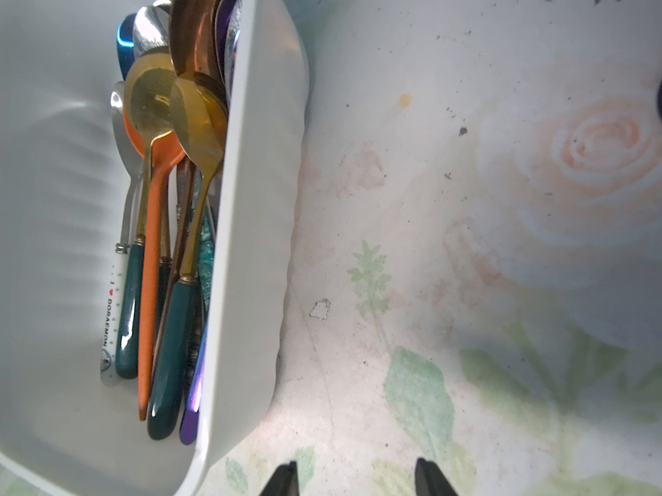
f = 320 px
How far ahead of the fingertips is the white storage box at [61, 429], measured along the gripper's pointing direction, in cm? Digits only.
Answer:
5.7
Is the white storage box positioned to the left or right of the gripper in this frame?
Answer:
left
